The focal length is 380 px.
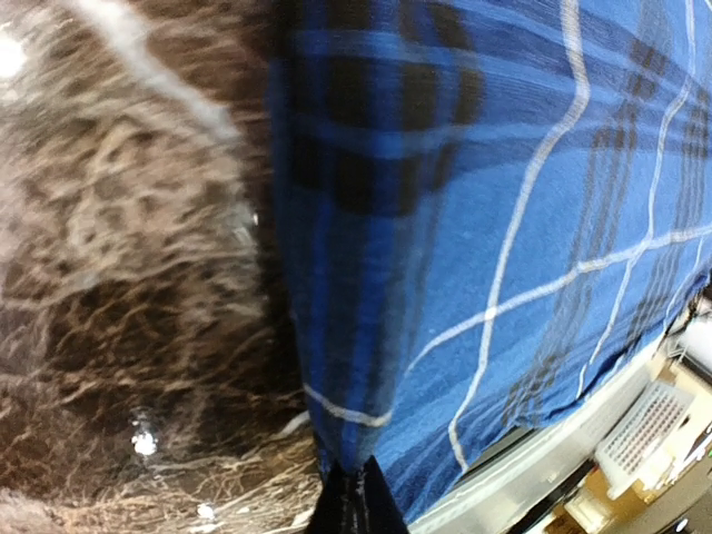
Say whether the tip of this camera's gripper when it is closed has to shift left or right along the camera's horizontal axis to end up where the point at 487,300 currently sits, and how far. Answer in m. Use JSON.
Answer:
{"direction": "right", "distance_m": 0.036}

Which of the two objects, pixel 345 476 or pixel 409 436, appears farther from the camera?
pixel 409 436

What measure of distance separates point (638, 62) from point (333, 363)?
129 mm

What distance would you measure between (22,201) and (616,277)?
194 mm

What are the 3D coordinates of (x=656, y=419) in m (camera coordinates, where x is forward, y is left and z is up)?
(0.511, -0.585, -0.285)

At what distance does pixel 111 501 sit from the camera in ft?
0.26

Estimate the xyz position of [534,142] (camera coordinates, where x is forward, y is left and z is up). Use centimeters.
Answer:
(7.9, -4.4, 2.9)

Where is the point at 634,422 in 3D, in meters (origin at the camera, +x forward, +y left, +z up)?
(0.544, -0.552, -0.295)

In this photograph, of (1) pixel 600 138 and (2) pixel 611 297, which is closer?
(1) pixel 600 138

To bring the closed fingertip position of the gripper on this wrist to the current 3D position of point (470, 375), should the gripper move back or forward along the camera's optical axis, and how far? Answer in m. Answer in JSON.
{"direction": "forward", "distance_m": 0.020}

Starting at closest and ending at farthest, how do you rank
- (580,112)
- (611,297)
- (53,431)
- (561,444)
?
(53,431) → (580,112) → (611,297) → (561,444)

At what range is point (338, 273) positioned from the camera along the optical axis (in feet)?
0.23

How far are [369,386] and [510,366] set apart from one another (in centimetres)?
6.9

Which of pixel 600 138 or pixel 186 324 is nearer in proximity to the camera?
pixel 186 324

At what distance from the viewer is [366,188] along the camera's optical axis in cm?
6.2

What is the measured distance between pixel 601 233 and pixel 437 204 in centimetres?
8.5

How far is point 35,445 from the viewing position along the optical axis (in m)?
0.06

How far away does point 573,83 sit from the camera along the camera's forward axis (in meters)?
0.07

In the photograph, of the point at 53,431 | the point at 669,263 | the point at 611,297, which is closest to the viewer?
the point at 53,431

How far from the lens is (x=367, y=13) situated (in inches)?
1.86

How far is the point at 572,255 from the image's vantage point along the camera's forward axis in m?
0.11

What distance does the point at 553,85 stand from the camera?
7.2cm

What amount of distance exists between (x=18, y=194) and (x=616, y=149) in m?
0.15

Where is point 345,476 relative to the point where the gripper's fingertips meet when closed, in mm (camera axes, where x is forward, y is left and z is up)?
(-12, 3, 5)

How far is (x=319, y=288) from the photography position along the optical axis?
0.07 meters

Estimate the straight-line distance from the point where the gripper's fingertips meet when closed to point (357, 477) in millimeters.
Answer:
13

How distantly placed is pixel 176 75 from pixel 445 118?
0.04 metres
